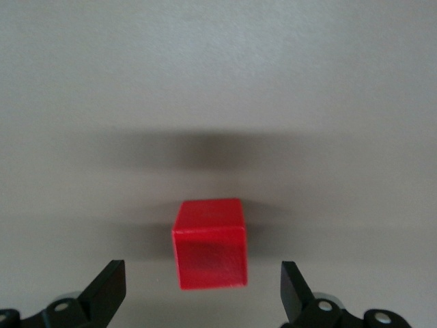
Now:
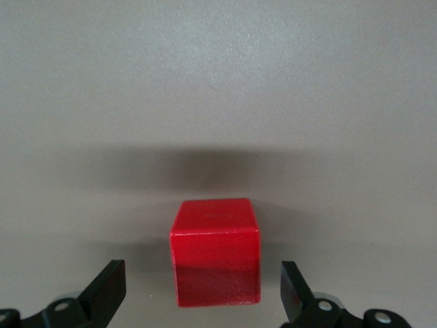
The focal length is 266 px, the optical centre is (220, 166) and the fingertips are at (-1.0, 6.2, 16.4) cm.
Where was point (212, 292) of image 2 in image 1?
[207, 277]
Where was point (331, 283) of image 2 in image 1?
[325, 267]
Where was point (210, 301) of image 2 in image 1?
[207, 285]
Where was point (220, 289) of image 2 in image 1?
[214, 275]
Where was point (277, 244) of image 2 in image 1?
[272, 226]
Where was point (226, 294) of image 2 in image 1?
[219, 279]
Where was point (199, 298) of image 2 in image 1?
[197, 283]
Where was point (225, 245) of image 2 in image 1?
[218, 240]
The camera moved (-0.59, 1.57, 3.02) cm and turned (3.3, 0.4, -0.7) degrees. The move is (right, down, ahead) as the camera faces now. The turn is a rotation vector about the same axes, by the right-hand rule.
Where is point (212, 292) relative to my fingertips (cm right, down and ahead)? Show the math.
In image 1: (207, 277)
Lens distortion: small
Without the rotation = (207, 277) rotated by (-3.3, -0.4, 0.7) degrees = (203, 295)
Shift in x = 203 - 212 = -9 px, too small to triangulate
Depth by eye ≈ 14.5 cm
Right of the camera = (x - centre x) · depth / focal length = (212 - 220) · 14.5 / 266 = -0.4 cm
Down from the camera = (y - centre y) · depth / focal length = (292 - 166) · 14.5 / 266 = 6.9 cm
From the fingertips = (right, down, depth) - fingertips = (-0.4, 6.9, 14.5) - (-1.0, 6.2, 16.4) = (0.6, 0.7, -1.9) cm
Between the fingers? yes
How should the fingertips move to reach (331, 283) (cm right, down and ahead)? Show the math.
In image 1: (325, 267)
Lens distortion: small
Without the rotation = (325, 267) rotated by (-3.3, -0.4, 0.7) degrees = (324, 286)
Shift in x = 324 - 331 = -7 px, too small to triangulate
Depth by eye ≈ 20.3 cm
Right of the camera = (x - centre x) · depth / focal length = (331 - 220) · 20.3 / 266 = 8.5 cm
Down from the camera = (y - centre y) · depth / focal length = (283 - 166) · 20.3 / 266 = 8.9 cm
From the fingertips = (right, down, depth) - fingertips = (8.5, 8.9, 20.3) - (-1.0, 6.2, 16.4) = (9.5, 2.7, 3.9) cm
Between the fingers? no
